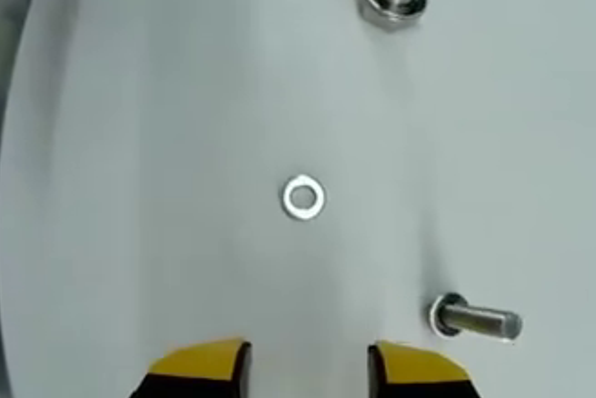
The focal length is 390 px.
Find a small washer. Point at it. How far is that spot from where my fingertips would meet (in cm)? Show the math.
Where the fingertips would meet: at (305, 353), depth ≈ 12.5 cm
Small washer: at (302, 182), depth ≈ 17.1 cm
Forward = object depth - fingertip depth = 17.1 - 12.5 = 4.6 cm
Right of the fingertips ≈ 0.0 cm
Down from the fingertips ≈ -5.9 cm
Distance = √(forward² + right² + down²) = √(4.6² + 0.0² + (-5.9)²) = 7.5 cm
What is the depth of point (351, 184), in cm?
17.2
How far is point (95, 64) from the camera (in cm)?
18.6
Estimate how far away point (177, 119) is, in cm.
17.8
